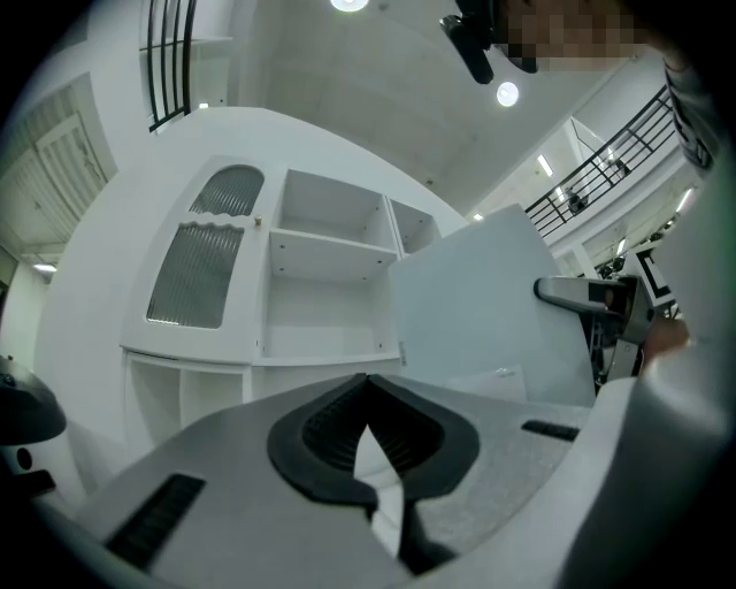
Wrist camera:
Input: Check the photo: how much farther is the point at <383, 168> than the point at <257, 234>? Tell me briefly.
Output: 39.9 inches more distance.
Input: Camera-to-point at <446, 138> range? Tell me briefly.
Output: It's roughly 130.4 inches from the lens.
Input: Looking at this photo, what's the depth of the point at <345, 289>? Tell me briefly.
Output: Somewhere near 27.5 inches.
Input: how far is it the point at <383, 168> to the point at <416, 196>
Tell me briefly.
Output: Roughly 15.7 inches in a straight line.
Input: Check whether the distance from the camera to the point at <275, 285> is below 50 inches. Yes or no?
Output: Yes.
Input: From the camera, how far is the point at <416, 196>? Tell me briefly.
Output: 55.1 inches or so.
